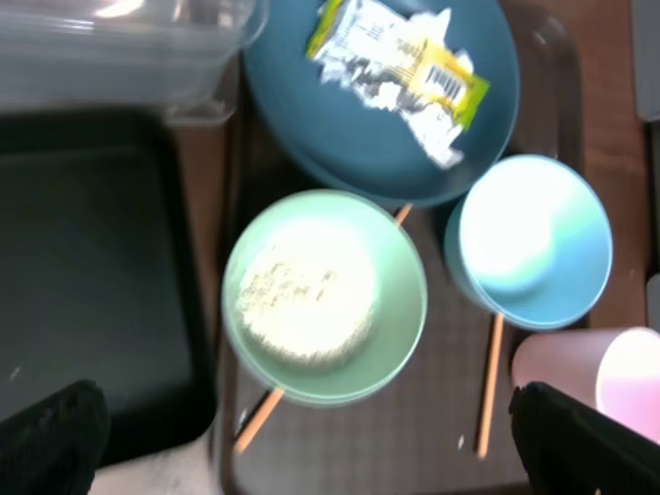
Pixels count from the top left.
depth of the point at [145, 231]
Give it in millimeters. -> ~269 mm.
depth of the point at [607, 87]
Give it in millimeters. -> ~436 mm.
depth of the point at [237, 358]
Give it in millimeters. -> ~282 mm.
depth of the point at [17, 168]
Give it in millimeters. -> ~246 mm.
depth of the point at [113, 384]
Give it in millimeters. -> ~254 mm.
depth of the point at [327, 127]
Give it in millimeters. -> ~319 mm.
